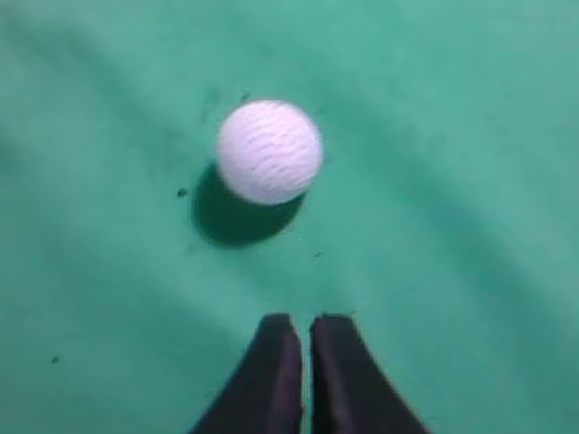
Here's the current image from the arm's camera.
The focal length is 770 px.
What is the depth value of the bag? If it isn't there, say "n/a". n/a
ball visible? Yep
